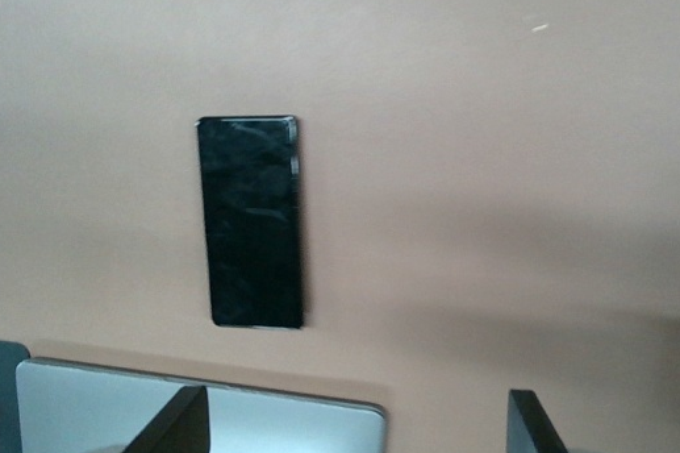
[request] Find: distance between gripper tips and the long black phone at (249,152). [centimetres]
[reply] About 24.8 centimeters straight-line.
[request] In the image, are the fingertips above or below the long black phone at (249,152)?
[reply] The fingertips appear below the long black phone at (249,152) in the image.
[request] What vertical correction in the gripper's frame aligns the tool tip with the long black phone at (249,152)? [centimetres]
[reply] Move the gripper 8.2 centimeters up.
